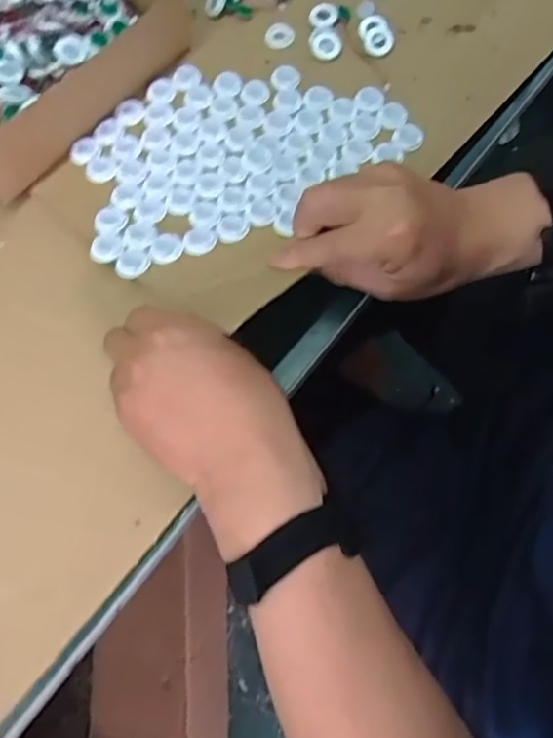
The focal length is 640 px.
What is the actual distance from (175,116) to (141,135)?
0.03 metres

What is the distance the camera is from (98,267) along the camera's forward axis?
447mm

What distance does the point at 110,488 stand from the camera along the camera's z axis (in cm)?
43.6

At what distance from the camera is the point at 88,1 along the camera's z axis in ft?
1.63

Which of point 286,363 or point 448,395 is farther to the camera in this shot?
point 448,395

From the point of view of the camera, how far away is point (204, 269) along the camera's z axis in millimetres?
429

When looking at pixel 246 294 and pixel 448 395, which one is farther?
pixel 448 395

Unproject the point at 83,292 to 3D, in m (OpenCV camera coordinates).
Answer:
(-0.132, -0.056, 0.449)

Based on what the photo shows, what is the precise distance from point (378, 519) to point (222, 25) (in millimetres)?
430

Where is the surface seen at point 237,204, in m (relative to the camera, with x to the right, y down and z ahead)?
(-0.027, -0.120, 0.450)

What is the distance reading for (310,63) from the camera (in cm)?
49.1

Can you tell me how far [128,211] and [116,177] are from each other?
0.114ft

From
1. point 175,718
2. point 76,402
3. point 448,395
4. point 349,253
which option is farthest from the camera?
point 175,718

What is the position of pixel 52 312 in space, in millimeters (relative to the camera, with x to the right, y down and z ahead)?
(-154, -42, 454)

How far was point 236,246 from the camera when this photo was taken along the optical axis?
17.11 inches

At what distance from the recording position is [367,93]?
467 millimetres

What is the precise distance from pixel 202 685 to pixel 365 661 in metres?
0.83

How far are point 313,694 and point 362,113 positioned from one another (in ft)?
1.26

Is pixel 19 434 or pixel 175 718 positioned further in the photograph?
pixel 175 718

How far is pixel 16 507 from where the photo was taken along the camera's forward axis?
0.44 m

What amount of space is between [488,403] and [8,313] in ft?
1.30

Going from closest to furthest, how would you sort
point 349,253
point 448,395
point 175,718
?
point 349,253
point 448,395
point 175,718

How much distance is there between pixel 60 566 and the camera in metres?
0.43
